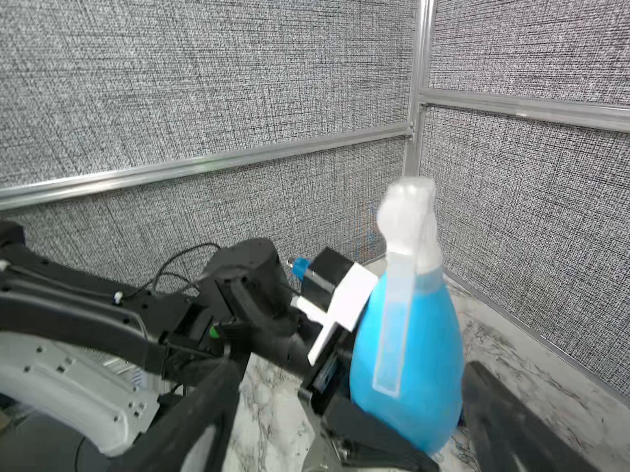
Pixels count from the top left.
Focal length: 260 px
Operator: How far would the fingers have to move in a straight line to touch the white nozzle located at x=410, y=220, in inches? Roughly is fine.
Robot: 3 inches.
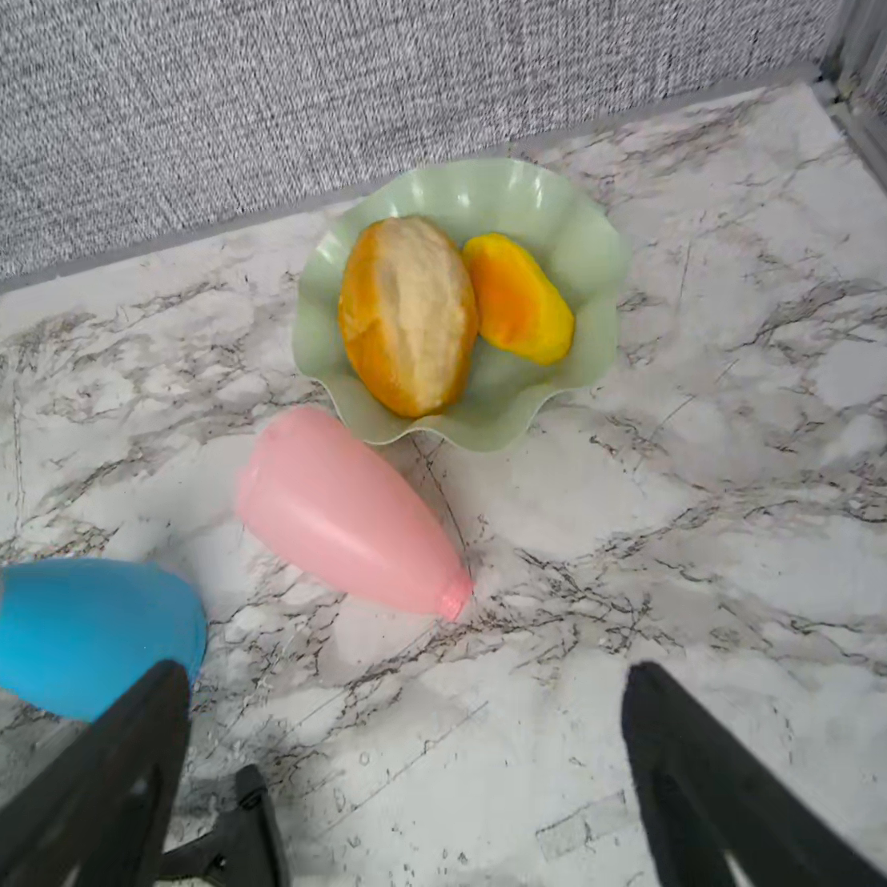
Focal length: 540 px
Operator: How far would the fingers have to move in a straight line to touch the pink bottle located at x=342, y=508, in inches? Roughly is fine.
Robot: 8 inches.
